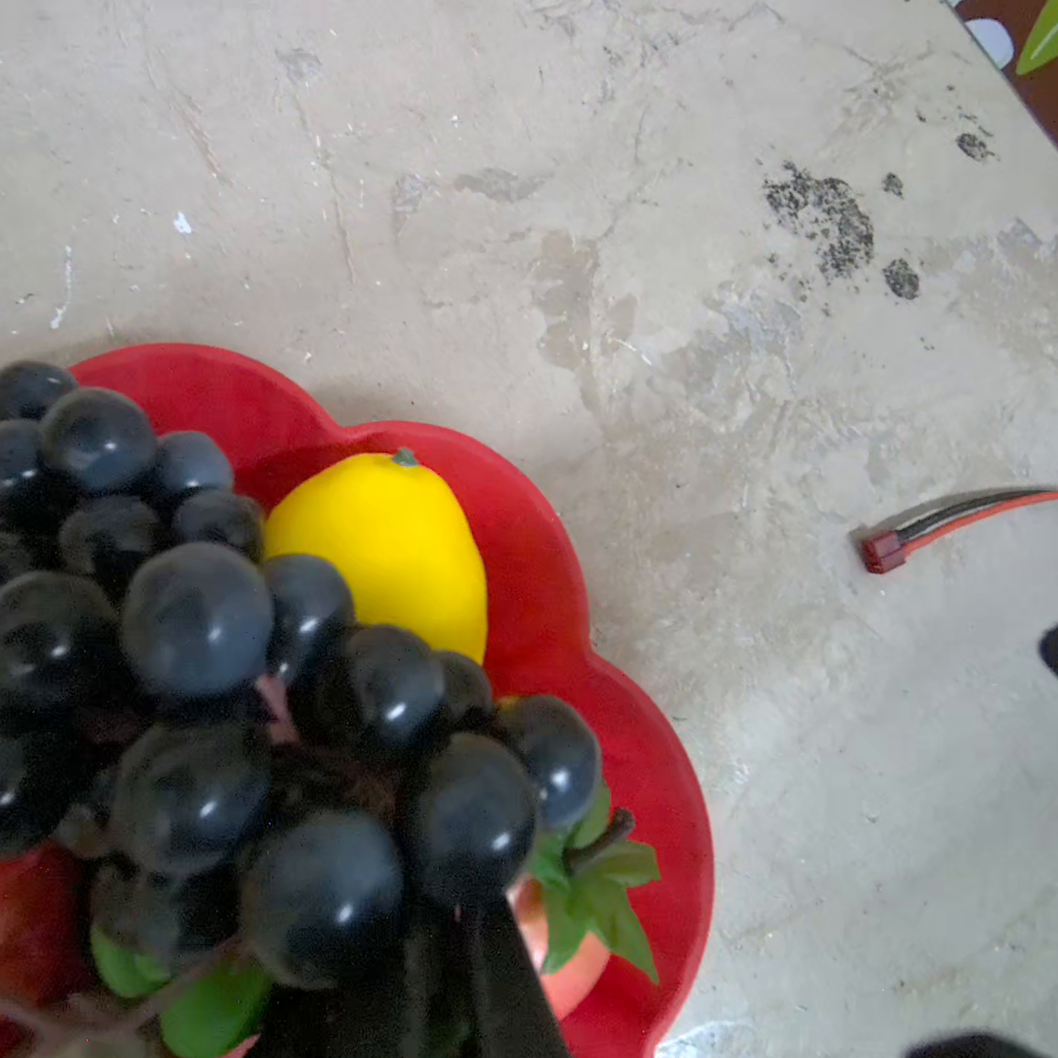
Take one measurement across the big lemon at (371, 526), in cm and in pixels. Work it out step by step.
Actual span ~ 5.3 cm
Edge pixels: (306, 481), (487, 608)
Apparent span = sqrt((487 - 306)**2 + (608 - 481)**2) = 221 px
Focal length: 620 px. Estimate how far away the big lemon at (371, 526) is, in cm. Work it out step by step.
Depth = focal length * actual span / apparent span = 620 * 5.3 / 221 = 14.9 cm
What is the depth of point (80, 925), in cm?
13.4
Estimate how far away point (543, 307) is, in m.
0.245
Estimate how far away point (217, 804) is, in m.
0.072
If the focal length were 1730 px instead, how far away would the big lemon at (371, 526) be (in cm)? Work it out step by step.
Depth = focal length * actual span / apparent span = 1730 * 5.3 / 221 = 41.5 cm
